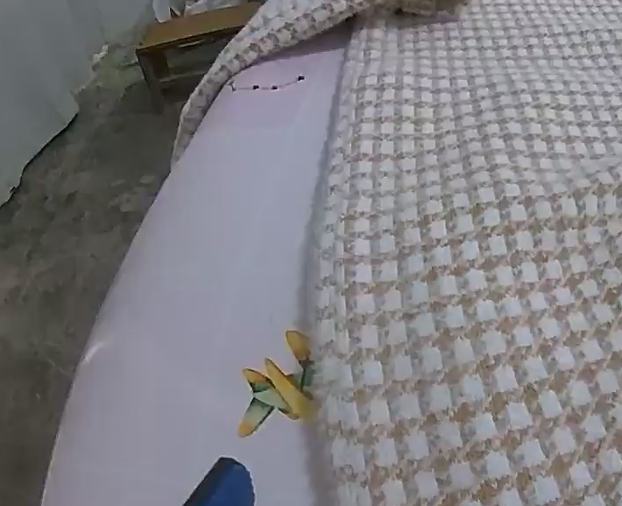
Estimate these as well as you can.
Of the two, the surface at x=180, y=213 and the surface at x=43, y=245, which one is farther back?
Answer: the surface at x=43, y=245
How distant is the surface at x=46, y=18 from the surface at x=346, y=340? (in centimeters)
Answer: 150.5 cm
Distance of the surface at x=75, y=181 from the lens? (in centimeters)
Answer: 118.6 cm
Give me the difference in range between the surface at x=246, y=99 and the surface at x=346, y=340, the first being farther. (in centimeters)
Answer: 13.8 cm
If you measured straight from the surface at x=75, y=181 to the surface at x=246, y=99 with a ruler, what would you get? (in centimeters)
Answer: 99.4 cm
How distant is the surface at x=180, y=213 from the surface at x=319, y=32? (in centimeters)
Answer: 16.8 cm
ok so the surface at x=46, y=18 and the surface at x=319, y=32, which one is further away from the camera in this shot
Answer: the surface at x=46, y=18
